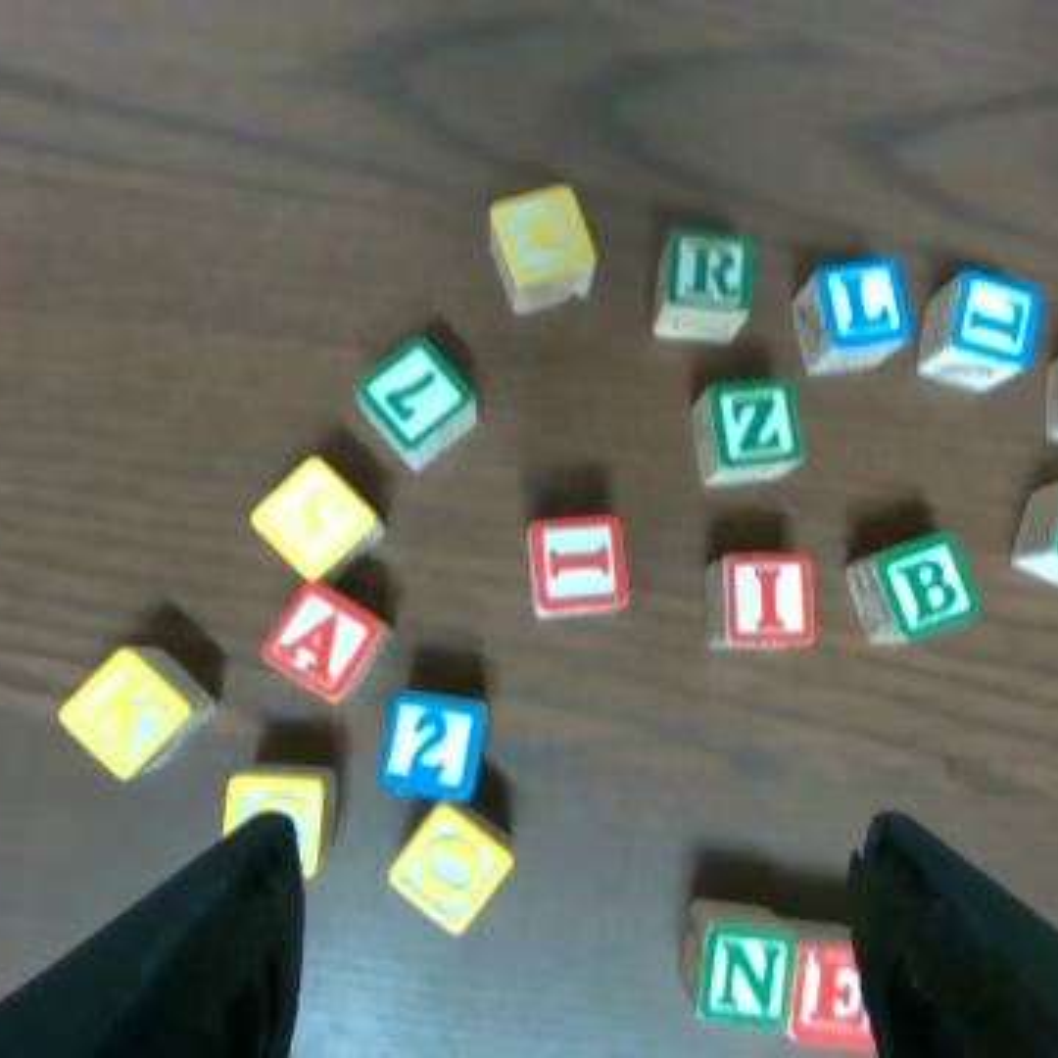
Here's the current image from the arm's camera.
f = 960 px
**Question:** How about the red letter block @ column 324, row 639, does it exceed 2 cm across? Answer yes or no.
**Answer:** yes

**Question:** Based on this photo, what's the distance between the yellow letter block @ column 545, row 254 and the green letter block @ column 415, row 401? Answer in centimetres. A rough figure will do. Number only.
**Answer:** 7

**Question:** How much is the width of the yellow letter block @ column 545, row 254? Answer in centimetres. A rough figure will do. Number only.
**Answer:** 3

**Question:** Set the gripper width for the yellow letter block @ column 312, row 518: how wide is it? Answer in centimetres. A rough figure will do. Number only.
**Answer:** 3

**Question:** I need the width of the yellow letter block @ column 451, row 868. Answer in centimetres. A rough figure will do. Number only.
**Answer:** 3

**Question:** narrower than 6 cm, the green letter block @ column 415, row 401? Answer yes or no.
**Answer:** yes

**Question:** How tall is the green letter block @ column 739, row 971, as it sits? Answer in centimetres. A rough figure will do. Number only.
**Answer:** 3

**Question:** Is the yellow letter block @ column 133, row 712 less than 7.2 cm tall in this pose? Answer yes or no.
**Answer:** yes

